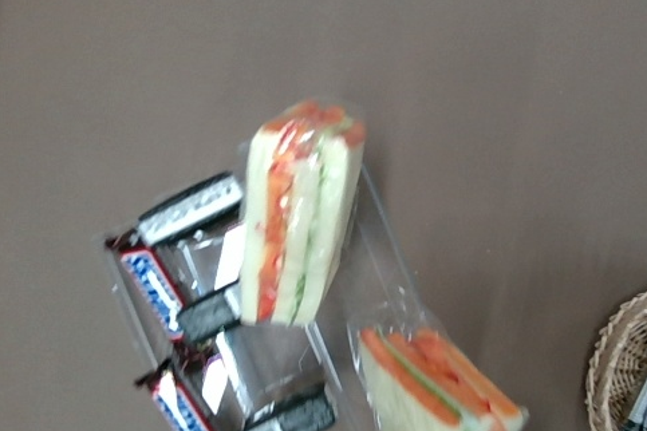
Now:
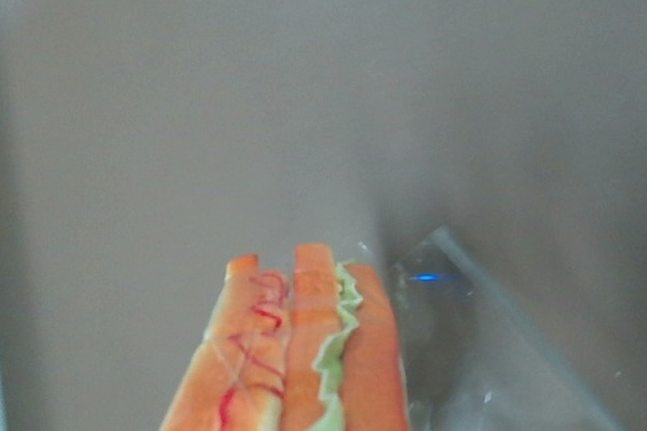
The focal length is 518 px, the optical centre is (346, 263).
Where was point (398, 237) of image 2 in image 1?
hidden
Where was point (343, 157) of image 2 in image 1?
[288, 61]
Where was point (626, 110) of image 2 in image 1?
[479, 102]
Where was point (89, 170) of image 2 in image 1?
out of view
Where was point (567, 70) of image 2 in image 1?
[454, 61]
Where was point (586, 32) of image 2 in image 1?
[473, 42]
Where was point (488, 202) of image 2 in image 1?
[375, 129]
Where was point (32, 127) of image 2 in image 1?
out of view
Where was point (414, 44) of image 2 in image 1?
[363, 2]
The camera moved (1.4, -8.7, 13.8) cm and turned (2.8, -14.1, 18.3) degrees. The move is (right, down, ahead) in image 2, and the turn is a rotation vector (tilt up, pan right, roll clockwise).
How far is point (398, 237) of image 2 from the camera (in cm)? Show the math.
Same point in image 1: hidden, so can't triangulate
Depth ≈ 36.7 cm
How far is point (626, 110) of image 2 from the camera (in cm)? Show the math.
Same point in image 1: (479, 102)
Lens distortion: small
Corrected for the turn = (479, 102) rotated by (-2.8, 14.1, -18.3) degrees = (561, 60)
Parallax in x = 561 - 626 = -65 px
Pixels from centre = 561 - 346 = 215 px
Depth = (focal length · move right - pixels from centre · move ahead) / parallax = (518 · 1.4 - 215 · 13.8) / (-65) = (725.2 - 2967) / (-65) = -2241.8 / (-65) = 34.5 cm
